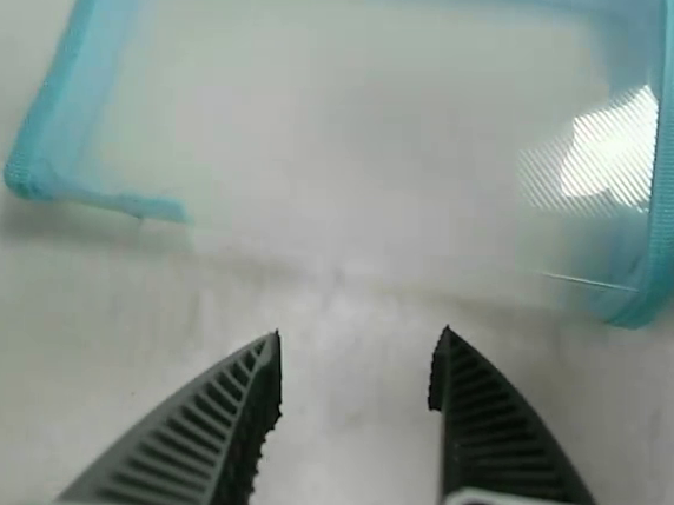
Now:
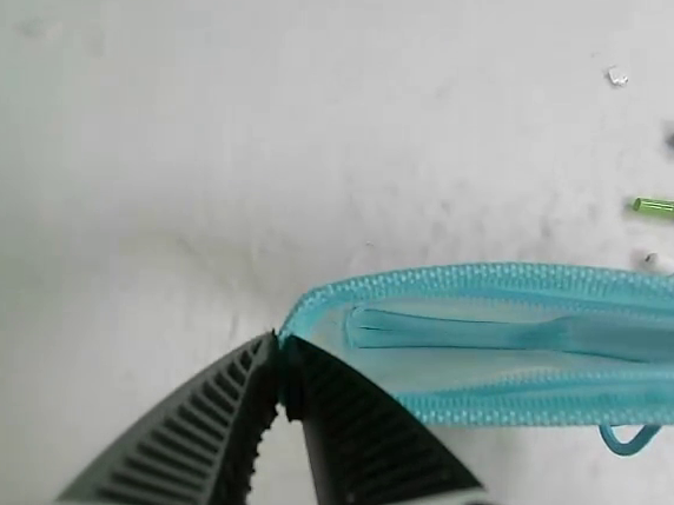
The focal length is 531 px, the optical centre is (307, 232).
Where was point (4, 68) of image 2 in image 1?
out of view
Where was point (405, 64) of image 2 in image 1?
out of view
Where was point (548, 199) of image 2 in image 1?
out of view
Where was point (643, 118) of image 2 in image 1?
out of view
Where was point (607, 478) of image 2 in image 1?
out of view
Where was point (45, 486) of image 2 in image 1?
out of view
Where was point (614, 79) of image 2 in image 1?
out of view
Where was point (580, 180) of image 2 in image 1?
out of view
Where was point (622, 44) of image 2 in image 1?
out of view
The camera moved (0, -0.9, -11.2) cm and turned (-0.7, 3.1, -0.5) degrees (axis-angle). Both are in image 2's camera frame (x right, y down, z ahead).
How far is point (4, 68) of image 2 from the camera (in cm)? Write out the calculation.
Same point in image 1: out of view, so can't triangulate
Depth by eye ≈ 31.3 cm
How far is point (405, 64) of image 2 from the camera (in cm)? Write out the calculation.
Same point in image 1: out of view, so can't triangulate
Depth by eye ≈ 29.8 cm
